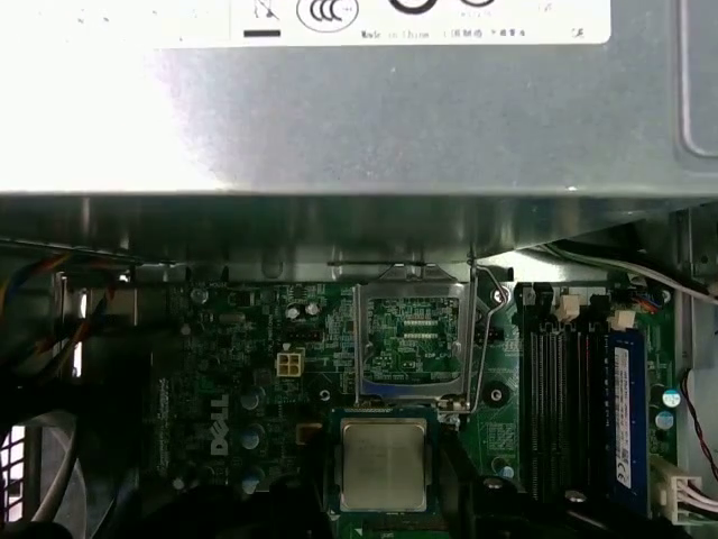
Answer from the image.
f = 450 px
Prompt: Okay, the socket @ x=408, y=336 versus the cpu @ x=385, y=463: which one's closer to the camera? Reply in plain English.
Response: Of the socket @ x=408, y=336 and the cpu @ x=385, y=463, the one in front from the camera's view is the cpu.

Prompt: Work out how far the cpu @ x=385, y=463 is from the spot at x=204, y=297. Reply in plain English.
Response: A straight line from the cpu @ x=385, y=463 to the spot at x=204, y=297 would be 104 millimeters long.

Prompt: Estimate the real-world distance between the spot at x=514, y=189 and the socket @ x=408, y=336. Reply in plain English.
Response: The socket @ x=408, y=336 lies at a distance from the spot at x=514, y=189 of about 146 millimeters.

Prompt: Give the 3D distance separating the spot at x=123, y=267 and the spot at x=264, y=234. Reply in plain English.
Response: The spot at x=123, y=267 and the spot at x=264, y=234 are 134 millimeters apart.

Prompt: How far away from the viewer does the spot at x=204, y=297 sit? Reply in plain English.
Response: The spot at x=204, y=297 sits 196 millimeters from the camera.

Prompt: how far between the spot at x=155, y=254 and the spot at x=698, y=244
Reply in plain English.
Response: Between the spot at x=155, y=254 and the spot at x=698, y=244, the distance is 233 millimeters.

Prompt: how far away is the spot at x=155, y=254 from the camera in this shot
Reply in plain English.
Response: The image puts the spot at x=155, y=254 at a depth of 155 millimeters.

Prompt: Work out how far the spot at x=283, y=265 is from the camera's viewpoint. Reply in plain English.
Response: The estimated depth of the spot at x=283, y=265 from the camera is 203 millimeters.

